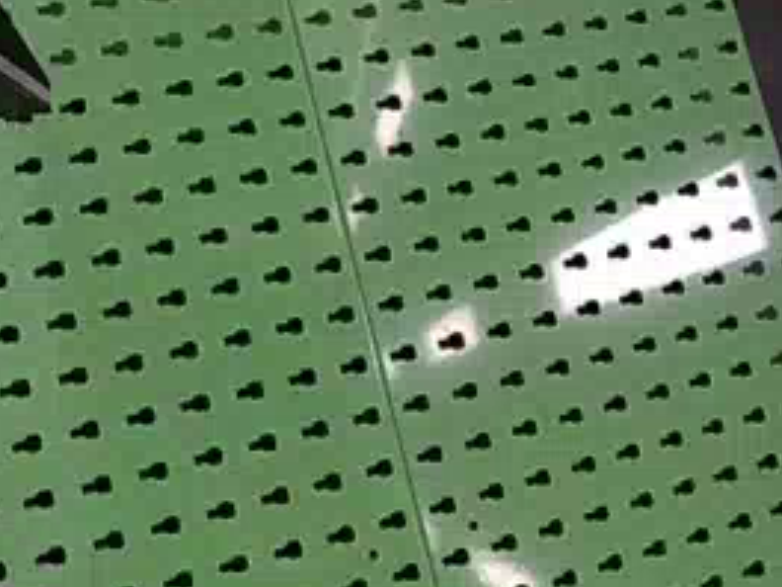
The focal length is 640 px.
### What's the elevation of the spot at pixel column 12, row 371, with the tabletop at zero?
About 0 mm.

